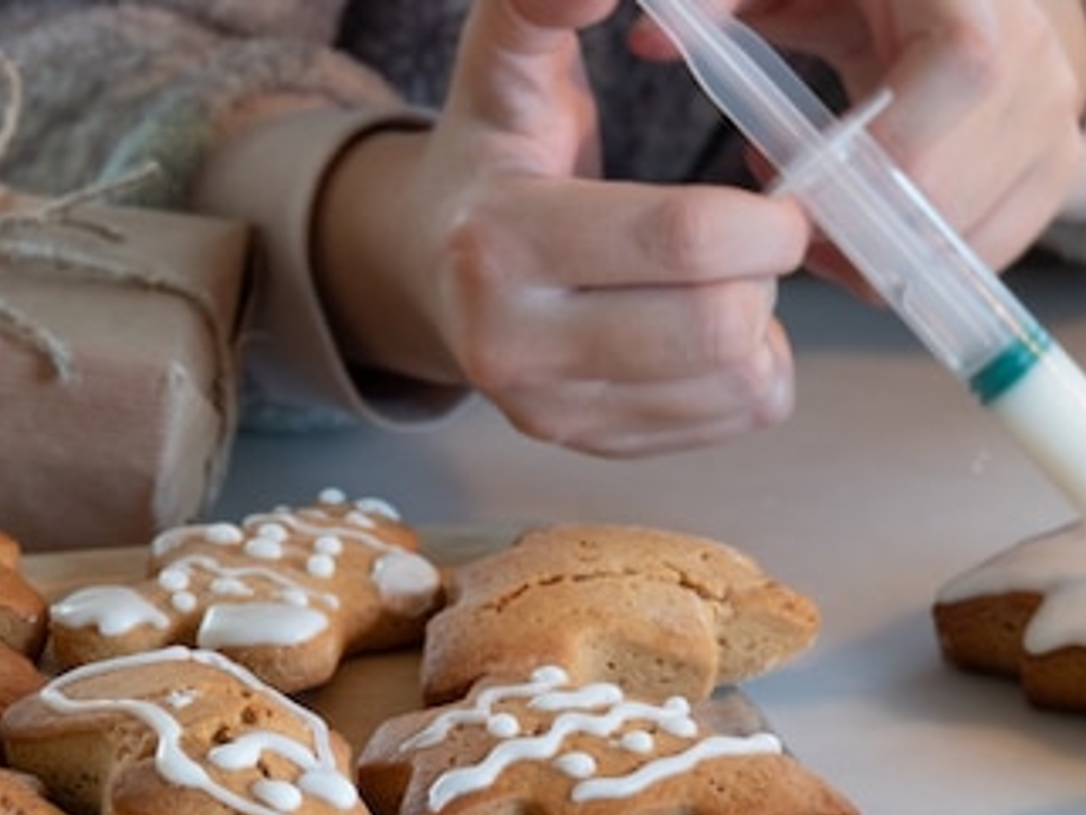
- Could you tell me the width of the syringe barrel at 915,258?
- 1.8 centimeters
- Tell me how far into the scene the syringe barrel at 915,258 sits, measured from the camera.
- 85.6 centimeters
